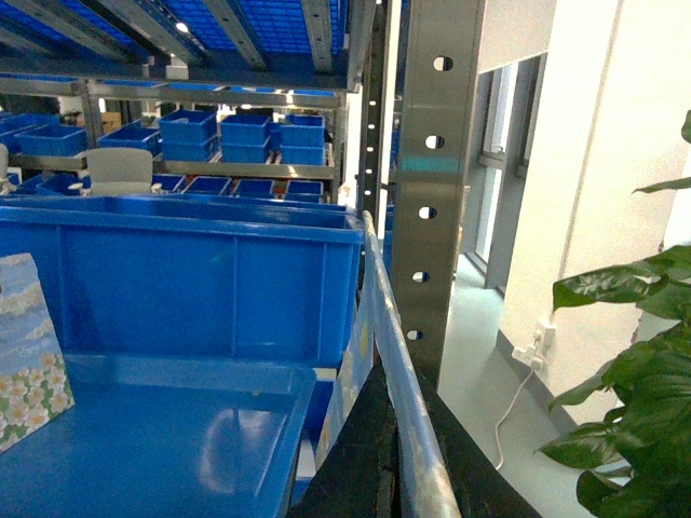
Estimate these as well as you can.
the surface at (107, 355) range from camera ... 48.4 centimetres
closer: the surface at (373, 148) or the surface at (243, 399) ... the surface at (243, 399)
deeper of the surface at (21, 225) and the surface at (410, 94) ... the surface at (21, 225)
relative depth the surface at (370, 112) wrt the surface at (451, 43) ... 59.6 centimetres
the surface at (373, 148) → the surface at (451, 43) length ... 63.1 centimetres
